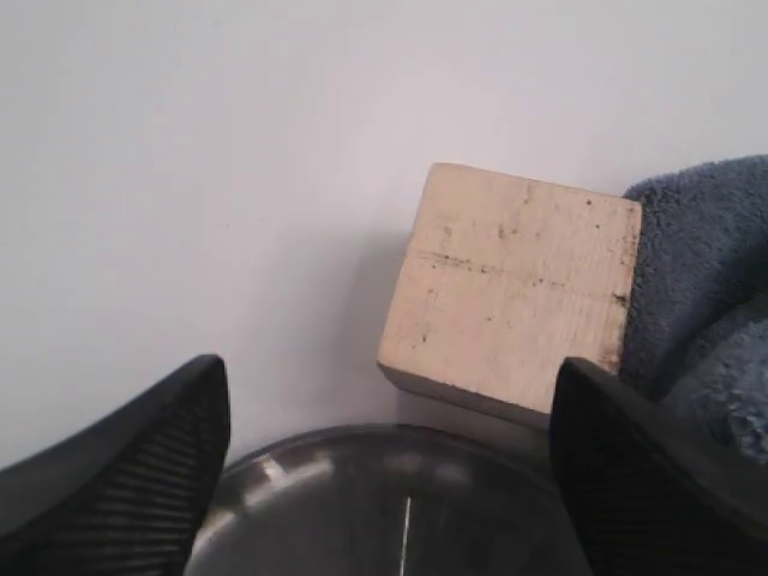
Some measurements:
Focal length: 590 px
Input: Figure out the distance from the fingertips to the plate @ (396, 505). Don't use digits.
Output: Six inches
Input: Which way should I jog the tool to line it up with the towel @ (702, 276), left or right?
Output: Right
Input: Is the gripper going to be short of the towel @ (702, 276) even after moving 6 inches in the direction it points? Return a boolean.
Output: False
